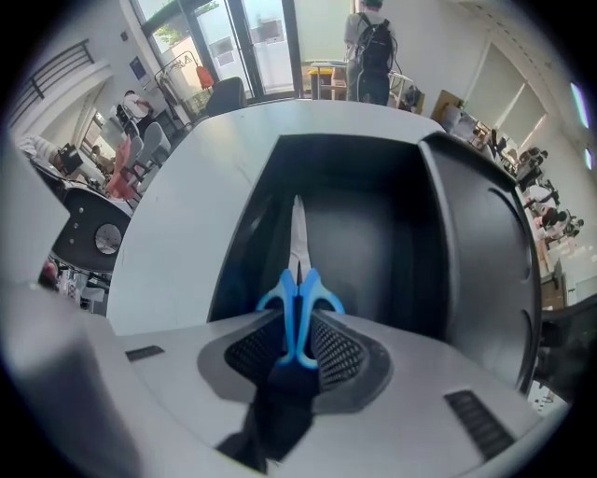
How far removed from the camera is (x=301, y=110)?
307 millimetres

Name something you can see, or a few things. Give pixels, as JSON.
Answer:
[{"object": "scissors", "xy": [299, 279]}, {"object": "box", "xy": [373, 224]}]
